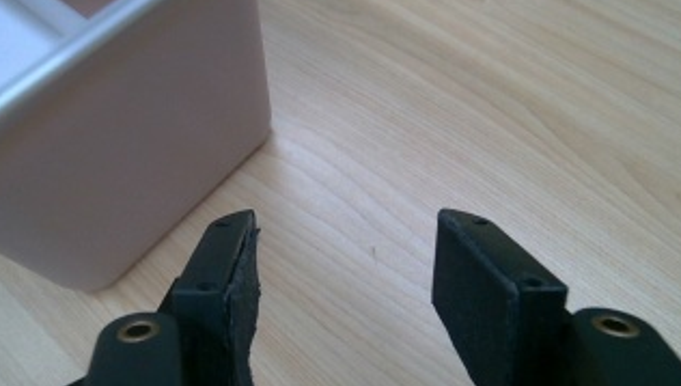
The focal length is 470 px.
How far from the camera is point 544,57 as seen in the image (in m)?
0.314

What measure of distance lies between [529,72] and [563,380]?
274 millimetres

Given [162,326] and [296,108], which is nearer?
[162,326]

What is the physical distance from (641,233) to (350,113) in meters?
0.172

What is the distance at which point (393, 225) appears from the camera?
0.256 meters

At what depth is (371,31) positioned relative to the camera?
322 millimetres

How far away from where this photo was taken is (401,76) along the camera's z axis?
30.4 cm

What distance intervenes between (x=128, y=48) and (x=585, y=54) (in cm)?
28.3

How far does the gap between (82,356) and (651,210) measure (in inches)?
12.07

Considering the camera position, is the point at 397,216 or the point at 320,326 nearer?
the point at 320,326

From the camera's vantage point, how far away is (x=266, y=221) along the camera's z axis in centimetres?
25.4

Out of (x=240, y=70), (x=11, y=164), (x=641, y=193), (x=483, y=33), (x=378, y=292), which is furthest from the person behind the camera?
(x=483, y=33)

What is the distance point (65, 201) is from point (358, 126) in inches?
6.58

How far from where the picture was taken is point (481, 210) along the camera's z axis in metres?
0.262

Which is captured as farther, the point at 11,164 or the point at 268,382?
the point at 268,382

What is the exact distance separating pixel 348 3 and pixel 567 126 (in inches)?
6.52

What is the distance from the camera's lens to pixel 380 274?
0.795ft

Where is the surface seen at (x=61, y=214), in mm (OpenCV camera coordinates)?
(-109, 8, 174)

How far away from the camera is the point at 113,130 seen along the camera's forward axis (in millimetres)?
170

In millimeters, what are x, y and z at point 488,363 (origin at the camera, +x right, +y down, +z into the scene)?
(25, 29, 80)

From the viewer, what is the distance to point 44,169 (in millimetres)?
154

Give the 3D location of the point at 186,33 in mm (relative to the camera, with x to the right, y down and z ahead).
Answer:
(-57, -58, 170)

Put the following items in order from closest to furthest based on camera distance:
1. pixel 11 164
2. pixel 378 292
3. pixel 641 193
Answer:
pixel 11 164, pixel 378 292, pixel 641 193
